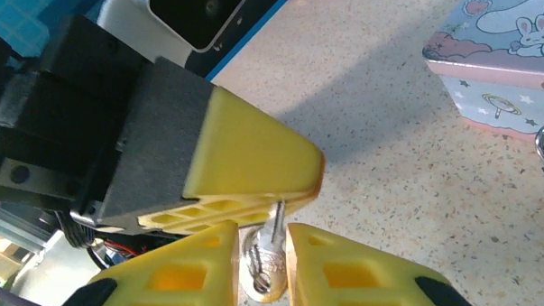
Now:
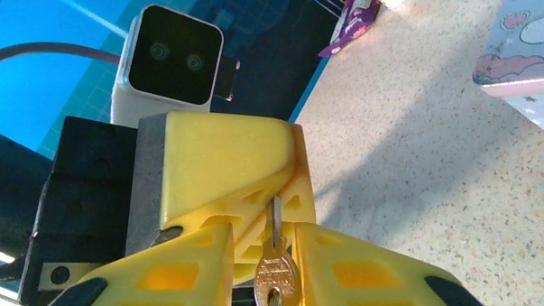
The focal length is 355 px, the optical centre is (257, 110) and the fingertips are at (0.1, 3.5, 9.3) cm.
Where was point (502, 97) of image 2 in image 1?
[442, 75]
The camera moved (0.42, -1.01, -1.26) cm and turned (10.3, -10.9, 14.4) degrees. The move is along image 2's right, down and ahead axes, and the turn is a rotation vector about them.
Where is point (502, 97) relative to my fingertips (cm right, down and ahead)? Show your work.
In image 1: (442, 75)
Lens distortion: small, but the shift is too small to rely on once the turn is undone
Depth by eye ≈ 22.5 cm
Right of the camera ≈ 15.8 cm
Down from the camera ≈ -0.8 cm
From the fingertips = (right, down, depth) − fingertips = (15.8, -0.8, 22.5) − (0.1, 3.5, 9.3) = (15.7, -4.3, 13.2) cm
Between the fingers? no
